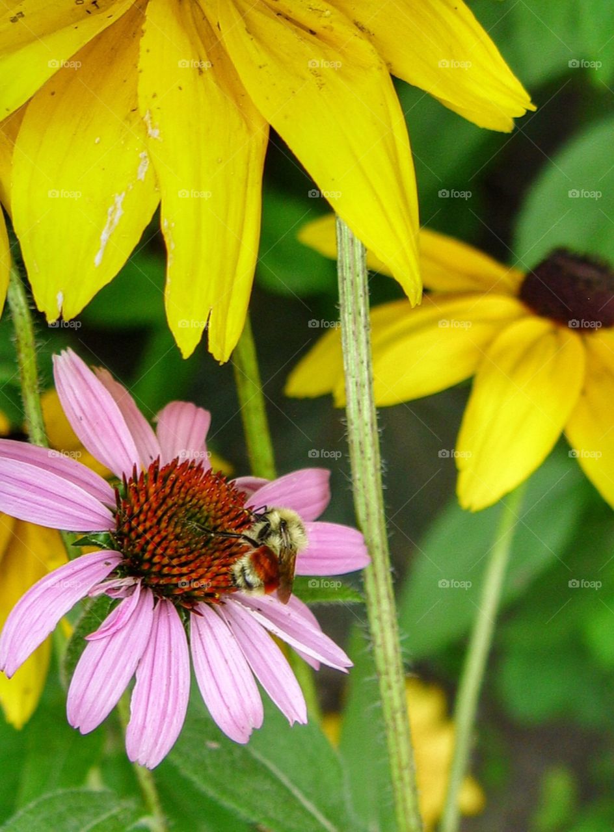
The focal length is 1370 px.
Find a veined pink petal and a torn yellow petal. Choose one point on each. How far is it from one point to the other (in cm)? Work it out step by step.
Veined pink petal: pixel (159, 689), depth ~ 19.2 cm
Torn yellow petal: pixel (84, 174), depth ~ 19.1 cm
Offset across the image ~ 7.3 cm
Depth offset = 19.2 - 19.1 = 0.1 cm
Total distance = sqrt(offset across the image**2 + depth offset**2) = sqrt(7.3**2 + 0.1**2) = 7.3 cm
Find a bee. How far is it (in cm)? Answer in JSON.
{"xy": [271, 553], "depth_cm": 19.8}
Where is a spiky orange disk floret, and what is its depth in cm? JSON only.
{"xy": [181, 531], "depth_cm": 20.5}
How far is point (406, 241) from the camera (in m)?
0.191
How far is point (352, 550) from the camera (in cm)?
20.6
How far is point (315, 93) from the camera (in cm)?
19.2
